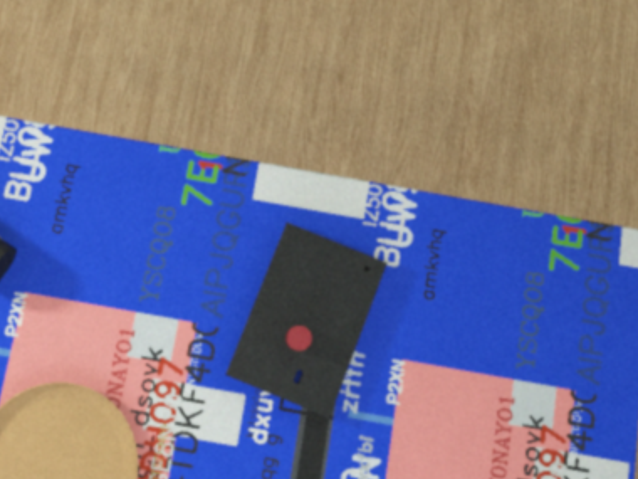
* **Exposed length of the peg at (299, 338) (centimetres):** 2.2 cm
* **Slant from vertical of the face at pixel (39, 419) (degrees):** 90°
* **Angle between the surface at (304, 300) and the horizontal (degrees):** 0°
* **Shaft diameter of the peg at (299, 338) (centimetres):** 2.2 cm
